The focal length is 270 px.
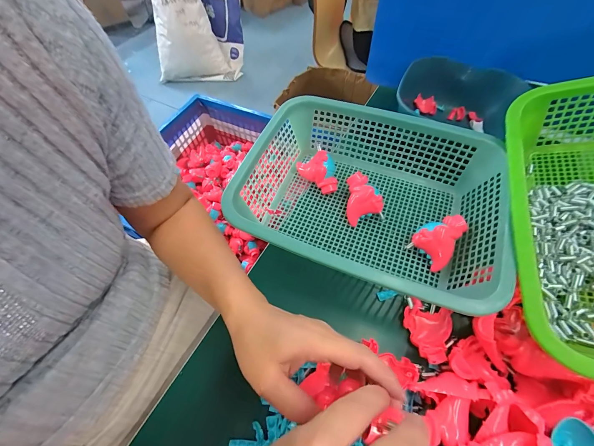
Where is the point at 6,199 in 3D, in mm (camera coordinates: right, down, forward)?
(-184, -15, 169)

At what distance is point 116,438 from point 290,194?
0.391 metres

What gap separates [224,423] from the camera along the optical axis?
0.294 m

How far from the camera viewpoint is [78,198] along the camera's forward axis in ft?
0.667

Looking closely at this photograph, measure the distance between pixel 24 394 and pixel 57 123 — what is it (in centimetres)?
24.7

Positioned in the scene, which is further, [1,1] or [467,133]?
[467,133]

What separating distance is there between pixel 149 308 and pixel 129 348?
0.047 metres

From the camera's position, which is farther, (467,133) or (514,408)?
(467,133)

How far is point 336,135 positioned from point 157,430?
1.541 ft

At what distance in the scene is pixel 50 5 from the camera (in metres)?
0.153

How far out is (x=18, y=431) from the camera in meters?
0.237

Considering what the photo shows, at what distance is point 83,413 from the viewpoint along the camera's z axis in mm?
274

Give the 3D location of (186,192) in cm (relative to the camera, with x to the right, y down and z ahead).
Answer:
(-14.3, -4.0, 34.5)

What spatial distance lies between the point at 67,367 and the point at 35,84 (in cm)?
25.5

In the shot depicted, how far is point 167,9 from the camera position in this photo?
1472 mm

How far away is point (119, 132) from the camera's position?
0.716 feet

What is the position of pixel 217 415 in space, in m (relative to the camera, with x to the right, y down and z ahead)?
(-0.089, 0.216, 0.299)

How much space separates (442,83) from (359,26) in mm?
734

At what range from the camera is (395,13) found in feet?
1.723

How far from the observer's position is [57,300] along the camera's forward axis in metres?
0.215

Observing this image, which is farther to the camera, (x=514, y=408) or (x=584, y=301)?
(x=584, y=301)

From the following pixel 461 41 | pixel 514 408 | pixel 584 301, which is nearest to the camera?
pixel 514 408

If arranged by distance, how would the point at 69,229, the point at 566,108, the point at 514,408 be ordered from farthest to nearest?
1. the point at 566,108
2. the point at 514,408
3. the point at 69,229
